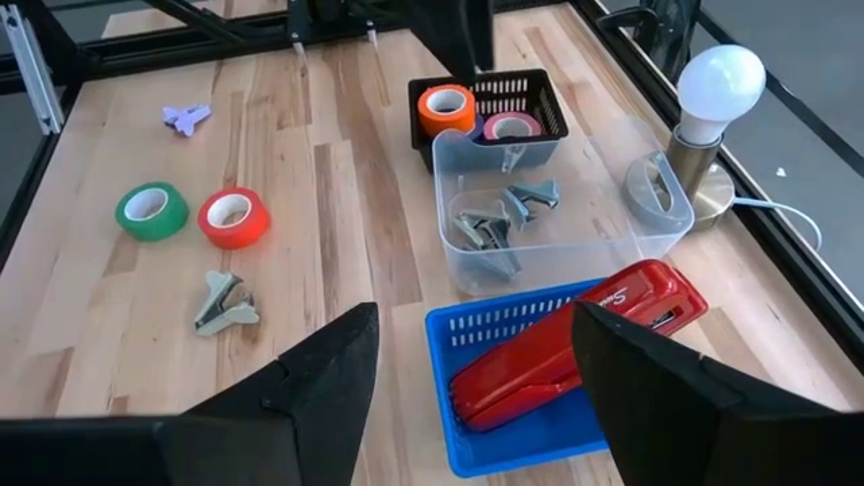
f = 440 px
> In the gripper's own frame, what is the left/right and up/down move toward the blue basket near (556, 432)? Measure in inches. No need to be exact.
To line the gripper up with the blue basket near (556, 432) in its own frame, it should move 3 inches to the right and 7 inches down.
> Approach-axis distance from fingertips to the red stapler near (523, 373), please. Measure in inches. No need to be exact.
5 inches along the approach axis.
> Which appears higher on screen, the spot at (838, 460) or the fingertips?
In the 2D image, the fingertips appear higher than the spot at (838, 460).
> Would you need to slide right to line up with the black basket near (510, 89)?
Yes.
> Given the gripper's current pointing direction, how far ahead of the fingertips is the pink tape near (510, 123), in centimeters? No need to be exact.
Around 41 centimeters forward.
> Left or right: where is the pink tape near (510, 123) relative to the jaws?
I'm going with right.
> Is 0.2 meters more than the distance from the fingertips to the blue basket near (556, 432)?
No.
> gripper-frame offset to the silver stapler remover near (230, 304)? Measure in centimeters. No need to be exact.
Move 20 centimeters to the left, 14 centimeters down and 25 centimeters forward.
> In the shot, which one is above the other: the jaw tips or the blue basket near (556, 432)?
The jaw tips appear above the blue basket near (556, 432) in the shot.
